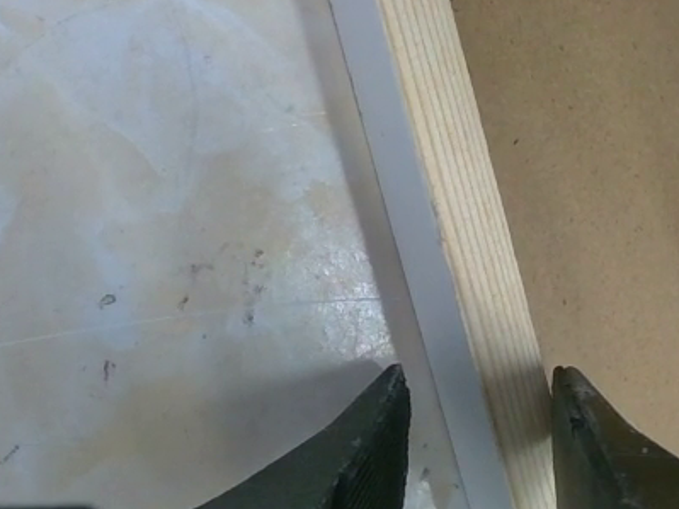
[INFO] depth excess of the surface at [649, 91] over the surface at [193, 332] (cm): 3
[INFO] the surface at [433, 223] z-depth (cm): 14
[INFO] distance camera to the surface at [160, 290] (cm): 14
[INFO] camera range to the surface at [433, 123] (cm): 14
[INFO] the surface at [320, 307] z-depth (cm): 15
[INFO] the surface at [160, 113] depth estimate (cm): 14
